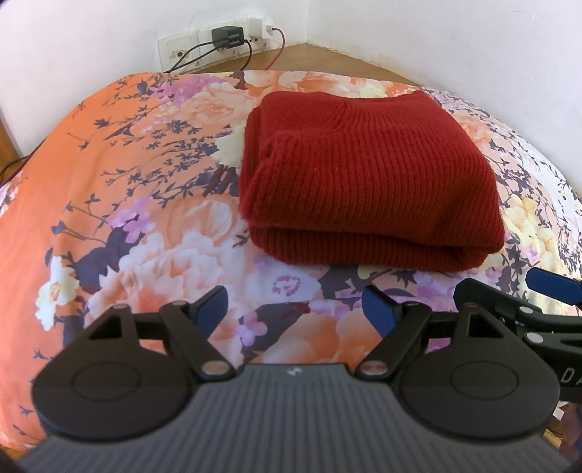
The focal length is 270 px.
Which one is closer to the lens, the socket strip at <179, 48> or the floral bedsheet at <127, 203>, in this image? The floral bedsheet
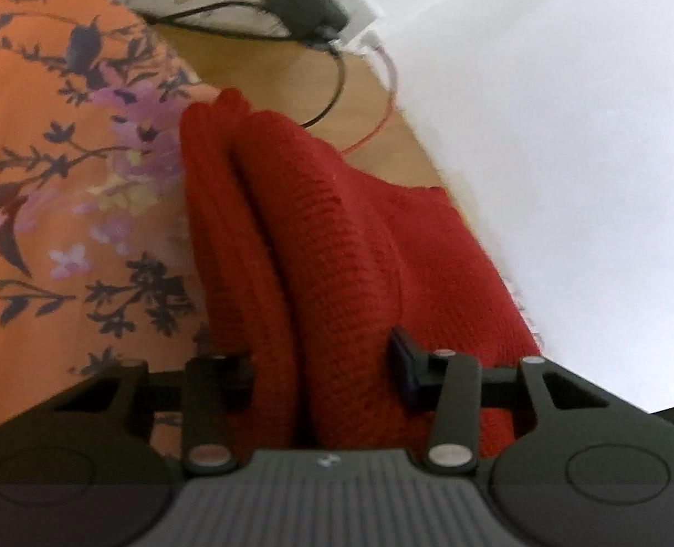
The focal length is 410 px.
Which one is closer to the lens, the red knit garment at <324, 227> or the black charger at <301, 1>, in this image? The red knit garment
